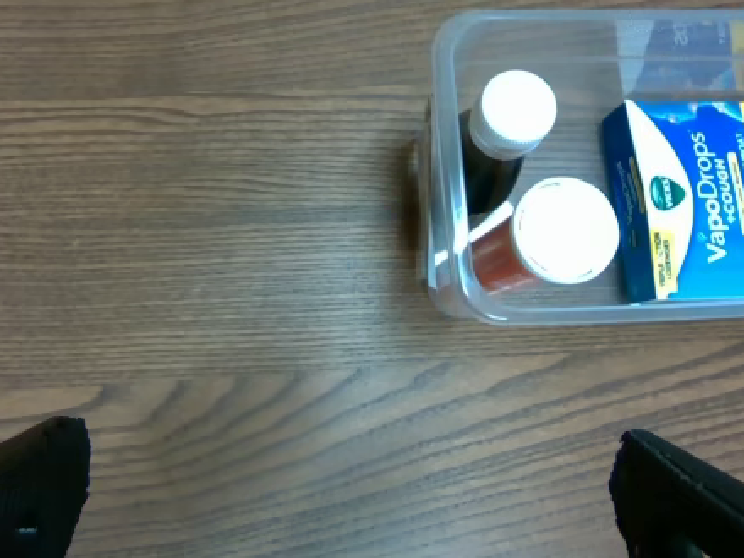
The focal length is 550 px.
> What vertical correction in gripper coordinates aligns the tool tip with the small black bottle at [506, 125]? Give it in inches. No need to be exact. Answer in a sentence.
The up/down move of the end effector in its own frame that lines it up with the small black bottle at [506, 125] is 1 in up.
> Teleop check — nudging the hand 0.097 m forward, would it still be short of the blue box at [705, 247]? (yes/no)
yes
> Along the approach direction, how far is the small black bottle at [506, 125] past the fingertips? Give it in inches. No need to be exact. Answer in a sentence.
The fingertips would draw even with the small black bottle at [506, 125] after a forward move of 5 in.
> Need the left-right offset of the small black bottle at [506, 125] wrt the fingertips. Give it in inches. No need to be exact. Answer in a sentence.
Taken left-right from the claw, the small black bottle at [506, 125] is located 2 in to the right.
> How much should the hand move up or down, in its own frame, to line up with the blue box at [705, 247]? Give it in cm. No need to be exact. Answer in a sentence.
The up/down move of the end effector in its own frame that lines it up with the blue box at [705, 247] is 5 cm down.
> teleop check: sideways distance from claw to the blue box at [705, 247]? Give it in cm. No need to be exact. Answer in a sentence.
Taken left-right from the claw, the blue box at [705, 247] is located 19 cm to the right.
